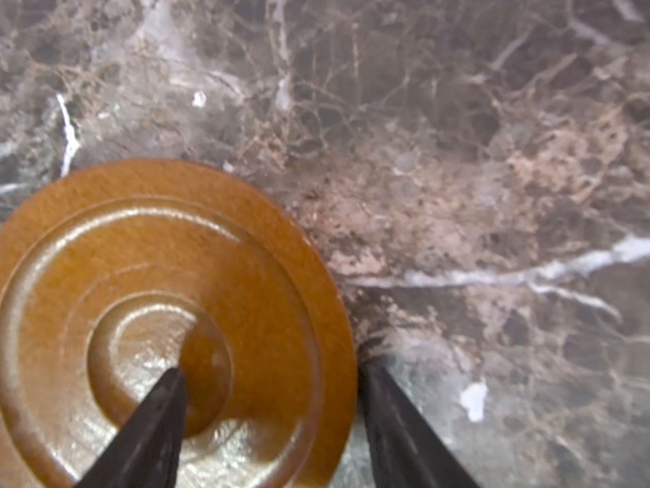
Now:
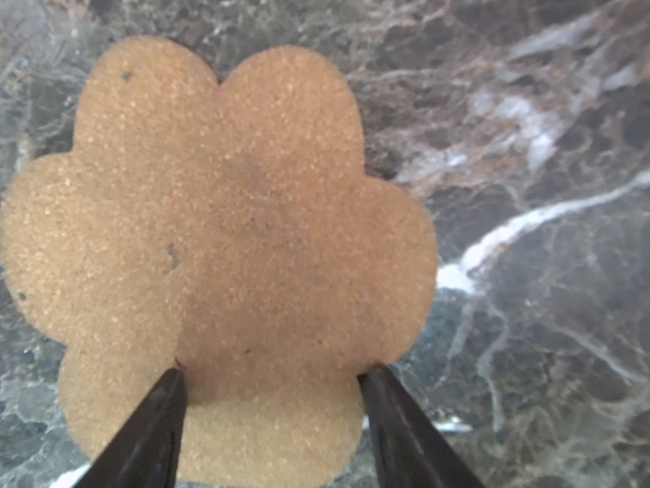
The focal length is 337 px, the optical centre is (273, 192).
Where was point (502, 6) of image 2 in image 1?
out of view
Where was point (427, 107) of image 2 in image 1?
out of view
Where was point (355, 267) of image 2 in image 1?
out of view
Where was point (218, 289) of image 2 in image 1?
out of view
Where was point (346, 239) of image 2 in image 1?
out of view
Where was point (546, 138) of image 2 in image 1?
out of view
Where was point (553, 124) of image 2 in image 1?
out of view
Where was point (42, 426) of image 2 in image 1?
out of view
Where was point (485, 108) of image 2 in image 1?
out of view
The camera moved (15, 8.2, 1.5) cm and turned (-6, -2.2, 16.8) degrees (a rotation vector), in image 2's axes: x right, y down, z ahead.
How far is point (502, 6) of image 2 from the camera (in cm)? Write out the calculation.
In image 1: out of view, so can't triangulate
Depth by eye: about 8.2 cm
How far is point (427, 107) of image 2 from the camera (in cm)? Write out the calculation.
In image 1: out of view, so can't triangulate
Depth by eye: about 8.7 cm
